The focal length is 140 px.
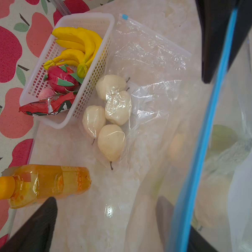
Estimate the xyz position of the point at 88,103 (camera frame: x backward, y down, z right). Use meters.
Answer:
(-0.442, -0.069, -0.122)

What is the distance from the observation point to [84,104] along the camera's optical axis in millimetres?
425

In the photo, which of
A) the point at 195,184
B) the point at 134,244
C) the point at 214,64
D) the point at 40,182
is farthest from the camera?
the point at 134,244

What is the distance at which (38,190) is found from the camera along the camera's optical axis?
0.249 m

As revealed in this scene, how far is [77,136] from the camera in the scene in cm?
46.1

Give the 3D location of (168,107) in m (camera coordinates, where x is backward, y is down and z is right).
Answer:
(-0.387, -0.046, 0.108)

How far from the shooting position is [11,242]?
0.180 feet

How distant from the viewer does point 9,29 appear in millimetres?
464

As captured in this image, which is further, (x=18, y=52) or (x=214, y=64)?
(x=18, y=52)

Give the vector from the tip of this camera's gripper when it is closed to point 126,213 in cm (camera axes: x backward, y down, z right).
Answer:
(-25.9, 15.3, 1.2)

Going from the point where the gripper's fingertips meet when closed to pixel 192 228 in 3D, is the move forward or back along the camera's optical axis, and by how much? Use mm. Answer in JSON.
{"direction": "back", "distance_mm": 21}

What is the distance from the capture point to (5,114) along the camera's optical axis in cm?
45.8

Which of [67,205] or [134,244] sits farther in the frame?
[67,205]

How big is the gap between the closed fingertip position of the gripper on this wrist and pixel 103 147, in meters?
0.255

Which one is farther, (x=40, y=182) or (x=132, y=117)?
(x=132, y=117)

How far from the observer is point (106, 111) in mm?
380

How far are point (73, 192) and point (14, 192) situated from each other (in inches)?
5.18

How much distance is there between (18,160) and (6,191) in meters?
0.364

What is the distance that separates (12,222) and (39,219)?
2.125 feet

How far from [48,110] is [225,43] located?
38.4 cm

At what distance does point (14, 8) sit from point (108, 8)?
1.188ft

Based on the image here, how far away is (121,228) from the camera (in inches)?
13.78

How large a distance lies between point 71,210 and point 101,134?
23.6 centimetres

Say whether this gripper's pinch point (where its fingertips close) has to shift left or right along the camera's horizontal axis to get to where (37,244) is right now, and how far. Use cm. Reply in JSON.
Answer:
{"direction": "left", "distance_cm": 3.3}

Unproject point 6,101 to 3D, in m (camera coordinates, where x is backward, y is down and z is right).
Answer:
(-0.464, -0.085, -0.440)

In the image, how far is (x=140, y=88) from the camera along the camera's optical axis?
16.83 inches

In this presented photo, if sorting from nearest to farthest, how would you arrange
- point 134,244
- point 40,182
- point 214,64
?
point 214,64, point 40,182, point 134,244
